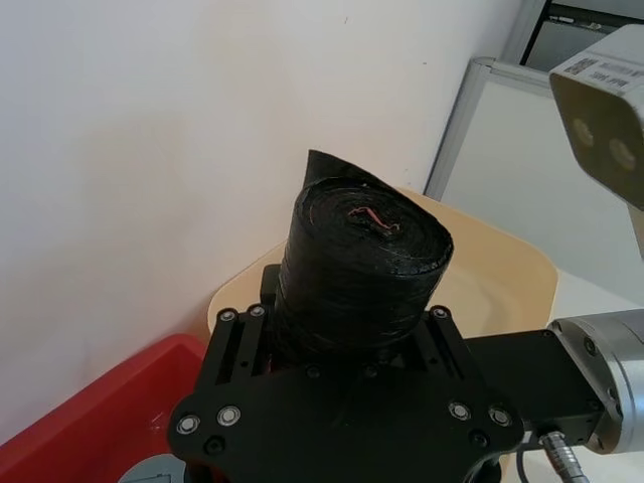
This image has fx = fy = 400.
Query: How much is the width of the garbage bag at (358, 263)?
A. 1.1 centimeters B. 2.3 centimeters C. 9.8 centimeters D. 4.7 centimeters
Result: D. 4.7 centimeters
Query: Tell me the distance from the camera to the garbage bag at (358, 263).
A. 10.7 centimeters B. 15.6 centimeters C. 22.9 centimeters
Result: A. 10.7 centimeters
